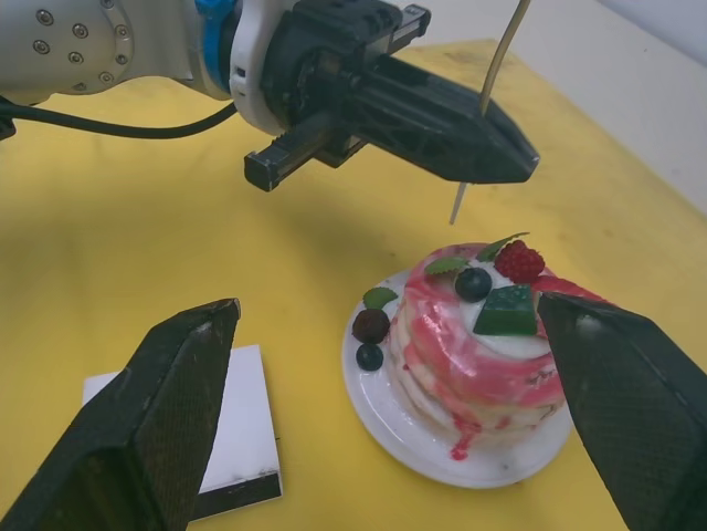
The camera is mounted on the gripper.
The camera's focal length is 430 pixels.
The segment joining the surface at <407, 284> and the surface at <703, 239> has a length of 27 cm.
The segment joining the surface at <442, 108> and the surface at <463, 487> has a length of 17 cm.
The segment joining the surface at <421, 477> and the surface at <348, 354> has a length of 7 cm.
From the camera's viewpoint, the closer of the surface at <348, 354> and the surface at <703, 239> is the surface at <348, 354>.
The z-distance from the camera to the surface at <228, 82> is 19 cm.
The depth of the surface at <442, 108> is 16 cm.
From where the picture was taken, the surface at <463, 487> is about 21 cm away.
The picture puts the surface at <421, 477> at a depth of 21 cm.
